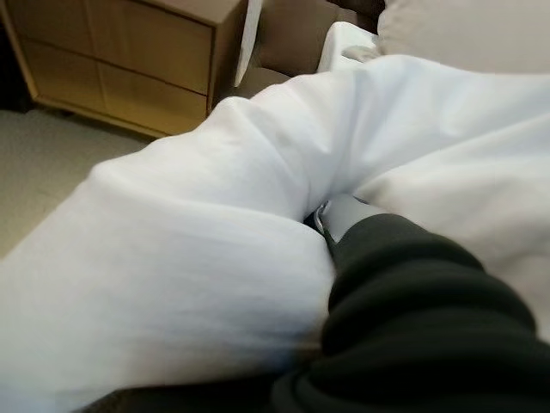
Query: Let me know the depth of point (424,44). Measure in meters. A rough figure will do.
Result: 0.47 meters
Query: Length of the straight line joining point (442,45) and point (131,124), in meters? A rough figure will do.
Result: 0.72 meters
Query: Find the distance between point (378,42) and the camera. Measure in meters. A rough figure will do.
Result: 0.48 meters
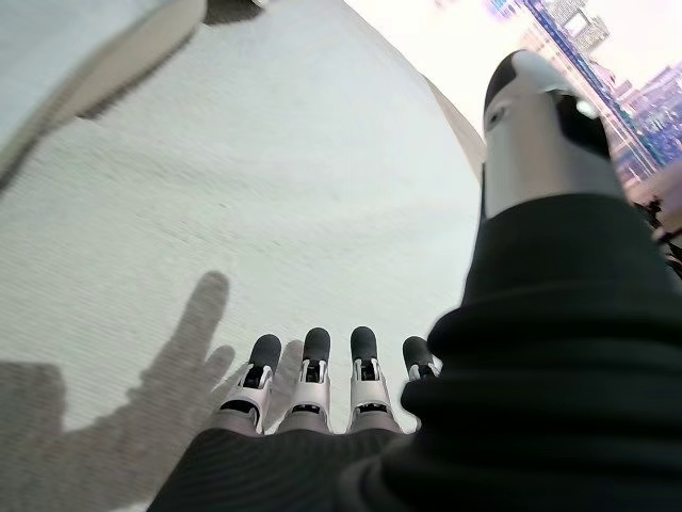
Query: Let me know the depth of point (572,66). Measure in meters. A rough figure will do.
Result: 1.37 meters
